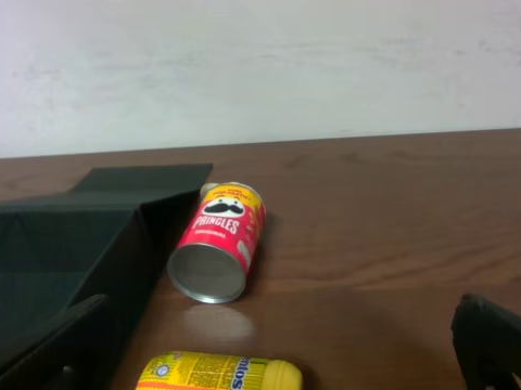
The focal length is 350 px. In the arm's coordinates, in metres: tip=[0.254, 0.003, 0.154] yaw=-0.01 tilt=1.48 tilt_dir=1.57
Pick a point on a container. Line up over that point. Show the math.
Container: at (180, 369)
Going straight down, the gripper lands: below the picture
Error right in the picture ≈ -0.068 m
Error up in the picture ≈ 0.058 m
Picture right, in the arm's axes = (cos(yaw), sin(yaw)) = (cos(-0.01), sin(-0.01)) = (1.000, -0.010)
Picture up, in the arm's axes = (-sin(yaw), cos(yaw)) = (0.010, 1.000)
Move = error right · picture right + error up · picture up = -0.068 · (1.000, -0.010) + 0.058 · (0.010, 1.000) = (-0.067, 0.059) m
Target = tip + move = (0.254, 0.003) + (-0.067, 0.059) = (0.187, 0.062) m
Length of the move = √((-0.067)² + 0.059²) = 0.089 m
Lined up before moving (within 0.02 m)? 0.089 ≥ 0.02, so no
